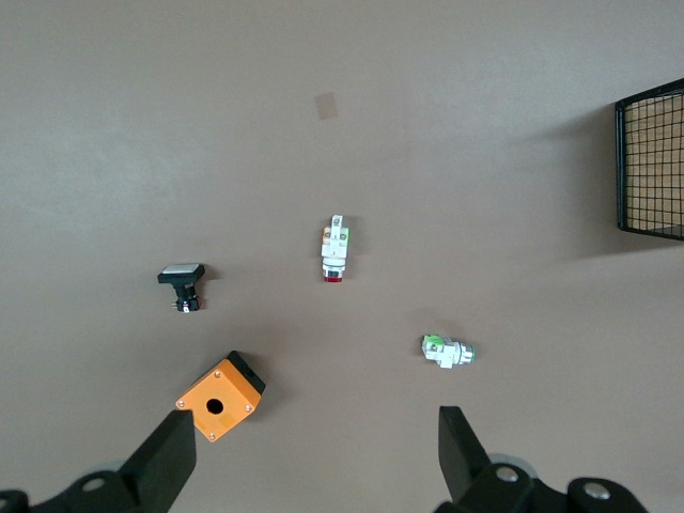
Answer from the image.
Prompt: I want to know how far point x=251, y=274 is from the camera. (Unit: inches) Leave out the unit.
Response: 21.6

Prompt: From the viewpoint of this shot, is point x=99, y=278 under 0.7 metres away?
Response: yes

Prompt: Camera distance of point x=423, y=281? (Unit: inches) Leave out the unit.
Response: 21.2

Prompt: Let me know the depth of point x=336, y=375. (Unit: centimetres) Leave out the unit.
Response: 57.1

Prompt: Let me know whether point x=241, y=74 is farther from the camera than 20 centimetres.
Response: yes

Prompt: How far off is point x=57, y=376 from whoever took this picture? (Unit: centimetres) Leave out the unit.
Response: 59.1

